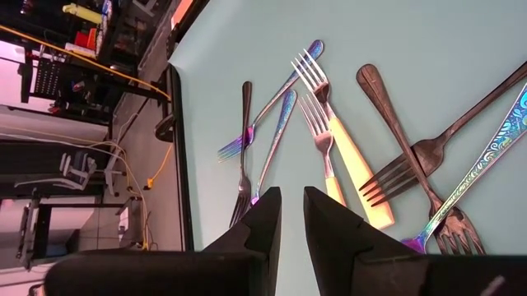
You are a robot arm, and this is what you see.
1. State the lateral offset of the dark fork at [394, 178] with respect to the gripper tips.
A: 9.3 cm left
B: 9.3 cm right
B
2. How far must the arm move sideways so the gripper is aligned with the glossy iridescent blue-purple fork at [229, 151]?
A: 6.5 cm right
B: 6.5 cm left
B
3. How far back from the lens is the glossy iridescent blue-purple fork at [229, 151]?
A: 71.7 cm
B: 39.6 cm
B
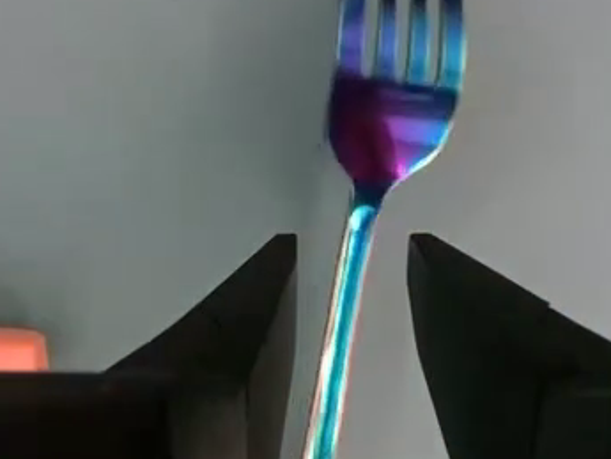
4. State the lateral offset of the glossy iridescent blue-purple fork with respect to the gripper tips.
0.9 cm right
5. How far back from the lens is the glossy iridescent blue-purple fork?
A: 11.2 cm
B: 6.9 cm
A
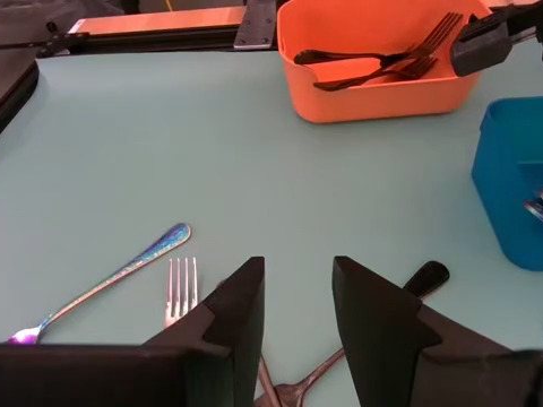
6. State the lateral offset of the dark fork at [420, 67] with respect to the gripper tips.
A: 16.9 cm right
B: 16.9 cm left
A
7. How far back from the lens is the dark fork at [420, 67]?
A: 4.8 cm
B: 41.9 cm
C: 20.3 cm
D: 9.8 cm
B
